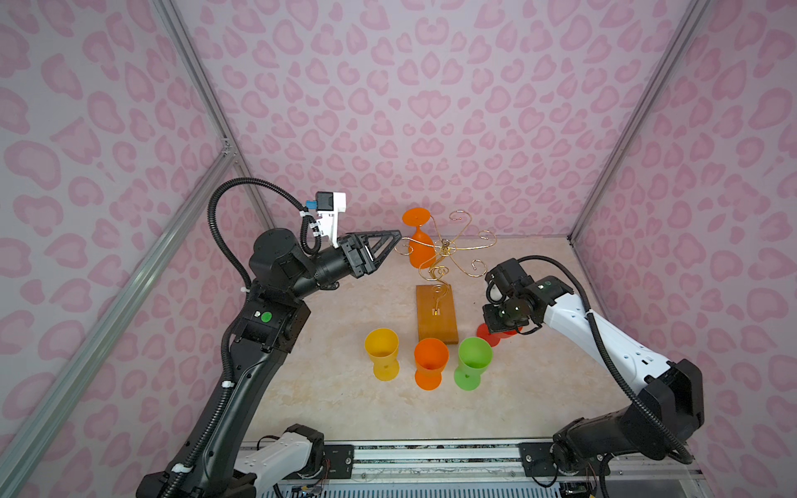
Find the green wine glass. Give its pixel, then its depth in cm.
(475, 355), 81.8 cm
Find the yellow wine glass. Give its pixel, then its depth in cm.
(382, 345), 83.6 cm
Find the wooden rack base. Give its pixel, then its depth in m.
(436, 320), 0.990 m
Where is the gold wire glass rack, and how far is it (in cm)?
(435, 272), 84.3 cm
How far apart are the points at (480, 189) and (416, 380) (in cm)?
67.3
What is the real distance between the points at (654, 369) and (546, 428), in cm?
45.9
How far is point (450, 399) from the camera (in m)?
0.84
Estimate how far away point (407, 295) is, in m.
1.06
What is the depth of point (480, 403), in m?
0.84
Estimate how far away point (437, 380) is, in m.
0.88
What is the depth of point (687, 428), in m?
0.44
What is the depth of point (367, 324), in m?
1.00
